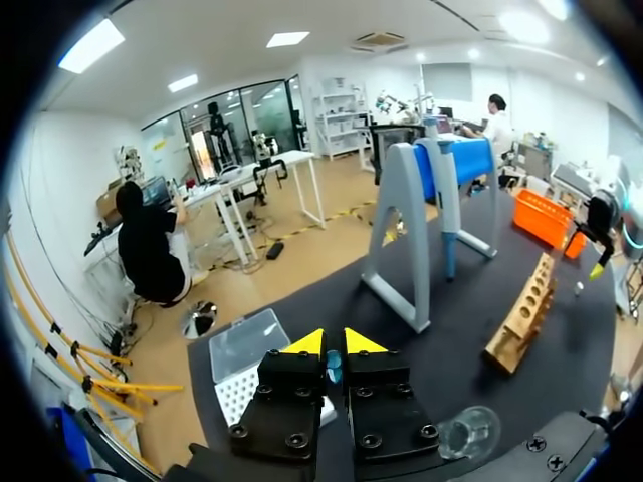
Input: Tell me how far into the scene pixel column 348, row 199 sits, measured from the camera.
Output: 101.0 inches
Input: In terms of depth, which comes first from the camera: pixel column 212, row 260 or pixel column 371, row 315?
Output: pixel column 371, row 315
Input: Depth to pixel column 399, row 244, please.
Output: 19.8 inches
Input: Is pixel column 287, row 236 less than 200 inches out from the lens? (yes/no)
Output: yes
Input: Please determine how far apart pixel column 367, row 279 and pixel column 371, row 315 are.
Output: 3.1 inches
